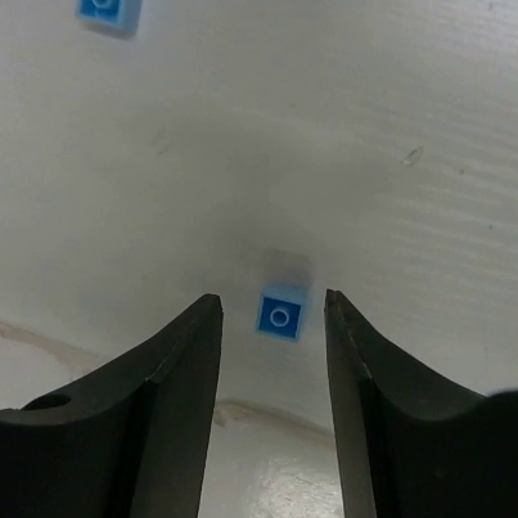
Treating the picture as a map oriented with south at the top, which is further south: the blue lego at [109, 3] or the tiny light-blue square brick at [283, 301]? Answer: the blue lego
When the tiny light-blue square brick at [283, 301] is spotted after the blue lego at [109, 3] during a straight side-to-side glance across the photo, toward which side, right or left, is the glance moving? Answer: right
Would a person facing the camera see the blue lego at [109, 3] to the left of the tiny light-blue square brick at [283, 301]? Answer: no
